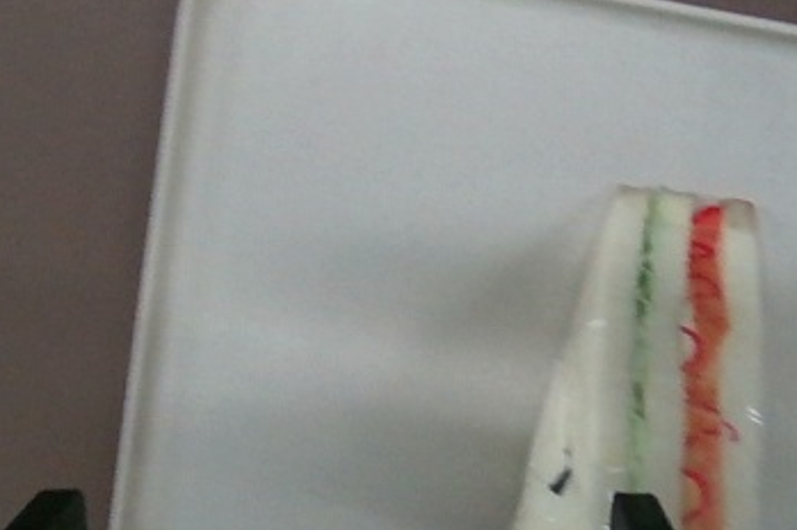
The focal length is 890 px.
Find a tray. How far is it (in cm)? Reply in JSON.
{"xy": [348, 252], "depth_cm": 32.2}
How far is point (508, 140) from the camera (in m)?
0.311
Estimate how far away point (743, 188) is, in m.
0.306
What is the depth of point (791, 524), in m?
0.323
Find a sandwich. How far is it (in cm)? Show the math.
Pixel: (656, 394)
Endpoints: (547, 393), (760, 442)
Size in pixels = sqrt((760 - 547)^2 + (442 - 393)^2) = 219 px
Actual size ≈ 6.8 cm
Depth = focal length * actual size / size in pixels = 890 * 6.8 / 219 = 27.6 cm
